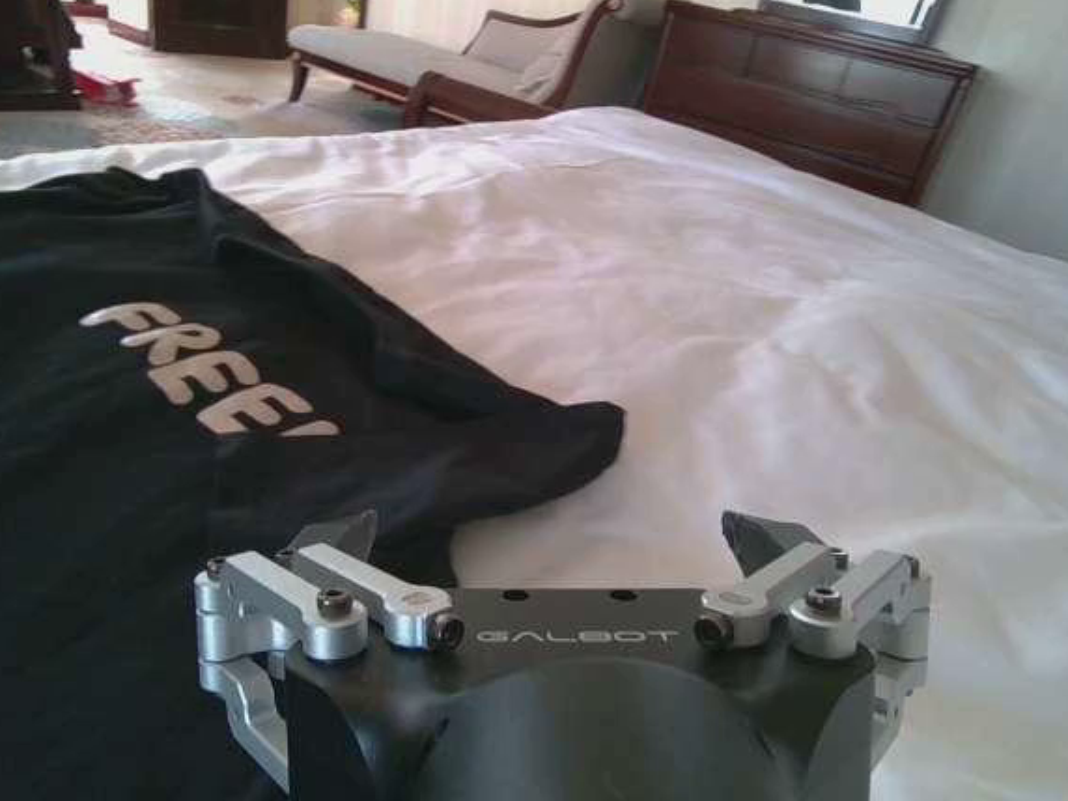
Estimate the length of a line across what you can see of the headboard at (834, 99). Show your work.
True size ≈ 111.1 cm
Opposite edges: (663, 42), (945, 136)
Size in the image = sqrt((945 - 663)^2 + (136 - 42)^2) = 297 px
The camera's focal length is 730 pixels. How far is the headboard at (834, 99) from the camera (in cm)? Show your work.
Distance = focal length * true size / size in the image = 730 * 111.1 / 297 = 273.1 cm
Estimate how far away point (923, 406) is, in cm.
55.7
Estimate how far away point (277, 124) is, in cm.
341.0
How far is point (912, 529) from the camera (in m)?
0.43
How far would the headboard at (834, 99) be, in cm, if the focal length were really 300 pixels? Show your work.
Distance = focal length * true size / size in the image = 300 * 111.1 / 297 = 112.2 cm
